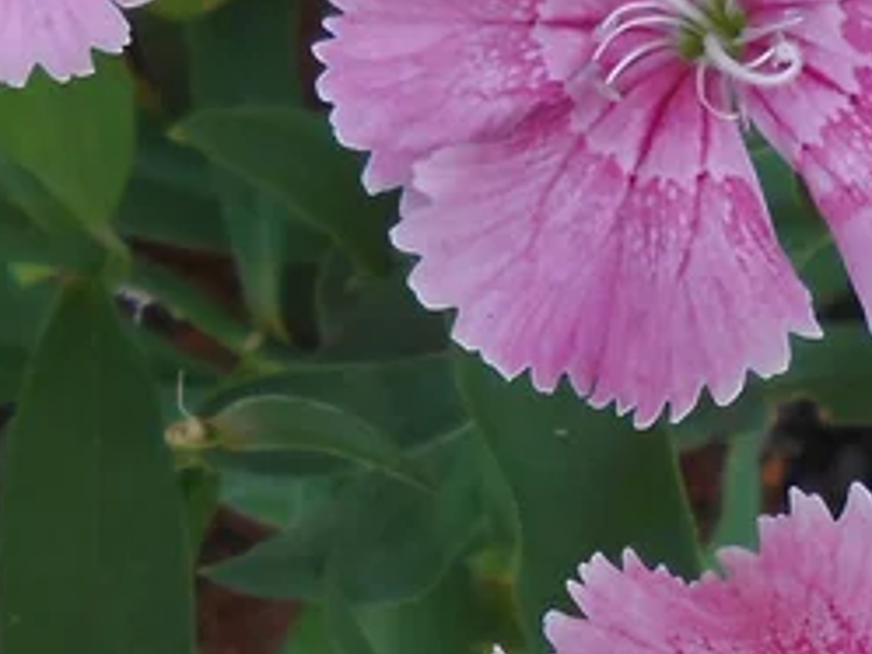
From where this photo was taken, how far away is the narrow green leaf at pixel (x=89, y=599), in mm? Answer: 194 millimetres.
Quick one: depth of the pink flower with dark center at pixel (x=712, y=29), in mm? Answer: 172 millimetres.
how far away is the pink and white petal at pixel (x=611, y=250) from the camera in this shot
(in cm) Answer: 16.9 centimetres.
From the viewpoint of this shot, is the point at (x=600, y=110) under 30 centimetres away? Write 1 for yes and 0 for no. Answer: 1
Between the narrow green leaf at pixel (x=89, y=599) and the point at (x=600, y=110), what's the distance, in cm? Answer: 4.4 centimetres.
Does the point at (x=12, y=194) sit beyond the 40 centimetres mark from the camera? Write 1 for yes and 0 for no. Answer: 0
